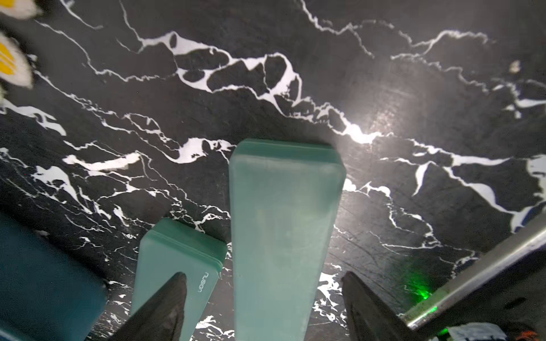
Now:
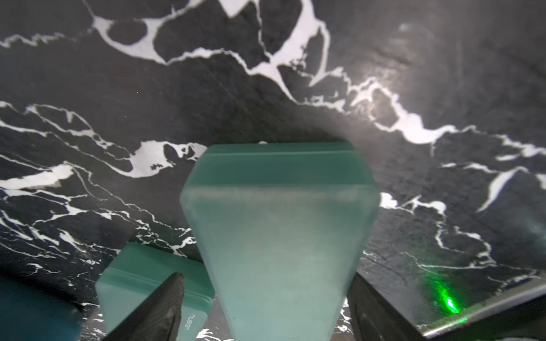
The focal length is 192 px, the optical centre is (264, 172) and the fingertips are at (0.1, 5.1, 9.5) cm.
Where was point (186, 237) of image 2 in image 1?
[207, 214]
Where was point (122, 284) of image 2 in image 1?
[160, 242]
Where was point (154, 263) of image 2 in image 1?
[181, 233]
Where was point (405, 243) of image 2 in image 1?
[368, 222]
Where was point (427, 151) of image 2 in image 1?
[368, 149]
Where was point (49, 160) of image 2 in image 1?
[126, 149]
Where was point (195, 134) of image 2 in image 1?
[223, 134]
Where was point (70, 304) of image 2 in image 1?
[101, 281]
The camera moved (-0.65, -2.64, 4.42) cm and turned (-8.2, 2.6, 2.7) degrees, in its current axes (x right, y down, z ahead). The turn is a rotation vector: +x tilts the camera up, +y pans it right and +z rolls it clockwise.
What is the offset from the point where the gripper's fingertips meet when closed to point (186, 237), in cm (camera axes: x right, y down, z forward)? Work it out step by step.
In image 1: (207, 214)
Lens distortion: small
Without the rotation = (207, 214) rotated by (8.2, -2.6, -2.7) degrees = (200, 189)
Shift in y = 189 - 237 = -48 px
Pixels from centre = 189 - 172 = 17 px
Depth = (focal length * move down - pixels from centre * move ahead) / shift = (192 * (-2.64) - 17 * 4.42) / (-48) = (-506.88 - 75.14) / (-48) = -582.02 / (-48) = 12.1 cm
Right of the camera ~ -4.9 cm
Down from the camera ~ 3.8 cm
Offset = (right, down, depth) - fingertips = (-4.9, 3.8, 12.1) - (0.1, 5.1, 9.5) = (-5.0, -1.3, 2.6) cm
Would closing now pinch that exact spot? no
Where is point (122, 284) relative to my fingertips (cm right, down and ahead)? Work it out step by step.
In image 1: (160, 242)
Lens distortion: small
Without the rotation = (160, 242) rotated by (8.2, -2.6, -2.7) degrees = (156, 218)
Shift in y = 218 - 284 = -66 px
Pixels from centre = 218 - 172 = 46 px
Depth = (focal length * move down - pixels from centre * move ahead) / shift = (192 * (-2.64) - 46 * 4.42) / (-66) = (-506.88 - 203.32) / (-66) = -710.2 / (-66) = 10.8 cm
Right of the camera ~ -8.0 cm
Down from the camera ~ 5.9 cm
Offset = (right, down, depth) - fingertips = (-8.0, 5.9, 10.8) - (0.1, 5.1, 9.5) = (-8.1, 0.8, 1.3) cm
Would closing now pinch that exact spot? no
